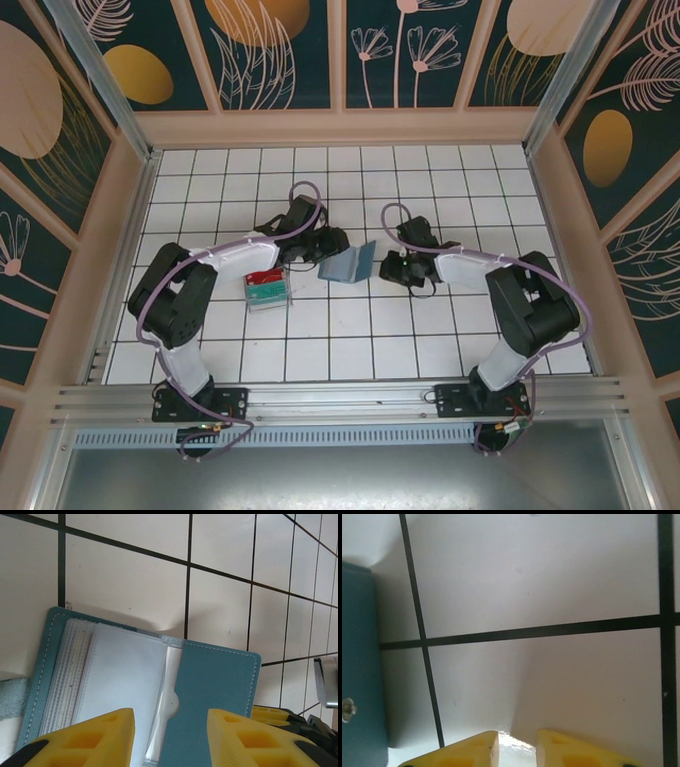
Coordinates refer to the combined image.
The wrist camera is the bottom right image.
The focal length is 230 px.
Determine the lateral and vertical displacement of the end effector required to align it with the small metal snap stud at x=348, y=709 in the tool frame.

left 75 mm, then up 5 mm

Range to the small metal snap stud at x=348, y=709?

102 mm

